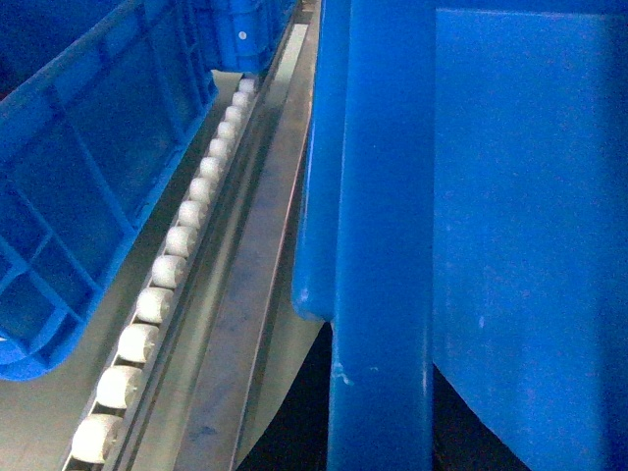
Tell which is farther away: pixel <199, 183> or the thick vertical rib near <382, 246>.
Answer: pixel <199, 183>
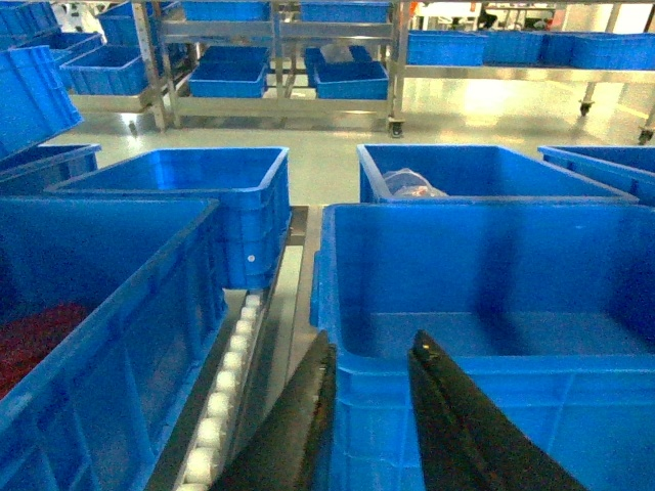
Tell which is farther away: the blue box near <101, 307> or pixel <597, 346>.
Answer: pixel <597, 346>
